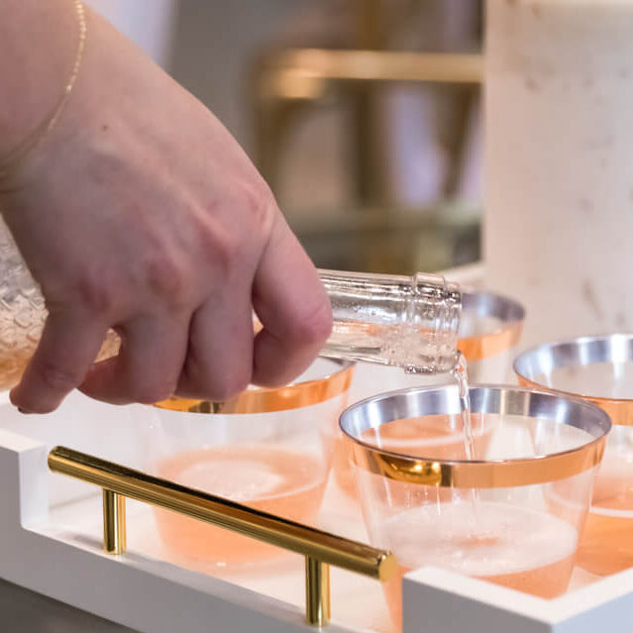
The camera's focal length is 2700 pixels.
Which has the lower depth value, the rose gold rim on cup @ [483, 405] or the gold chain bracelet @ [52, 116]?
the gold chain bracelet
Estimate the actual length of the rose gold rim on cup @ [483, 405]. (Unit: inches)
roughly 3.7 inches
